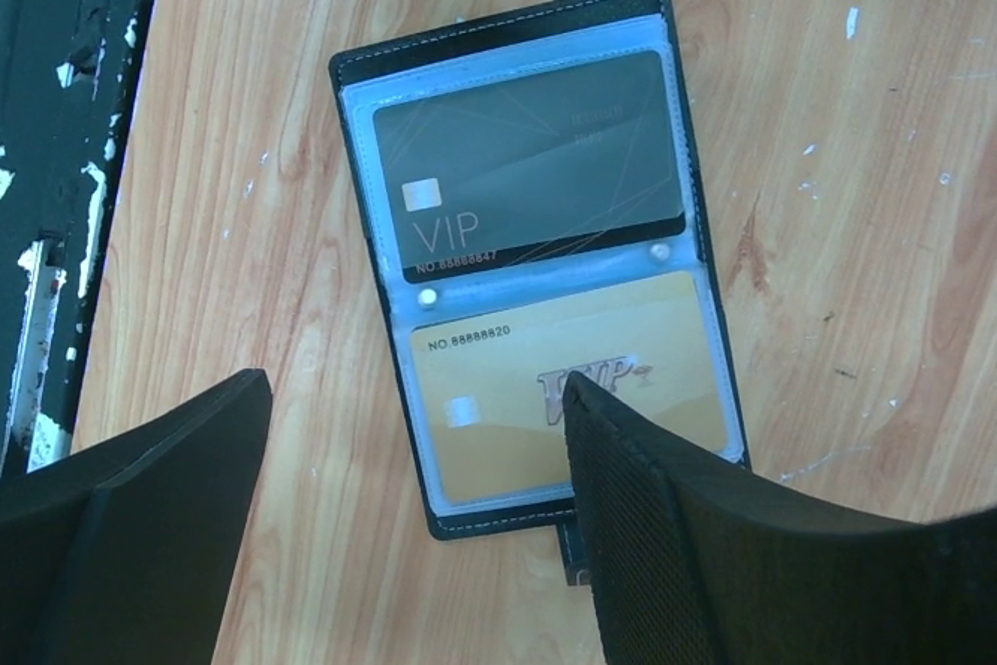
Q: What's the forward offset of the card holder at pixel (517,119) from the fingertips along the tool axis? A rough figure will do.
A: 8 cm
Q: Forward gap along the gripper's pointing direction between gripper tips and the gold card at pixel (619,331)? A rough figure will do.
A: 3 cm
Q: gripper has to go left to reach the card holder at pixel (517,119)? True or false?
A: false
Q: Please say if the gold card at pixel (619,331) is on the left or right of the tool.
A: right
